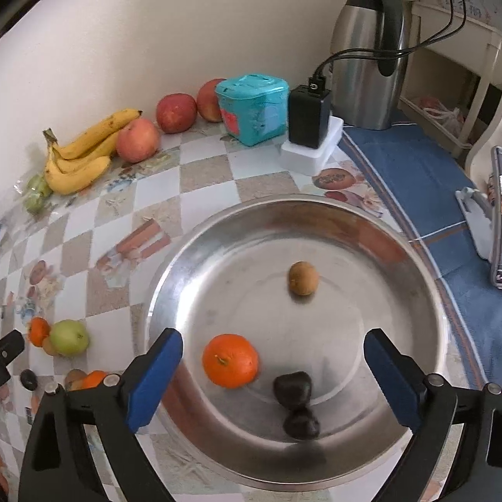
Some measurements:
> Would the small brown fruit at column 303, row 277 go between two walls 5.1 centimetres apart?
Yes
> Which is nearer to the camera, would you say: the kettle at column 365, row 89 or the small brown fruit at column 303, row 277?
The small brown fruit
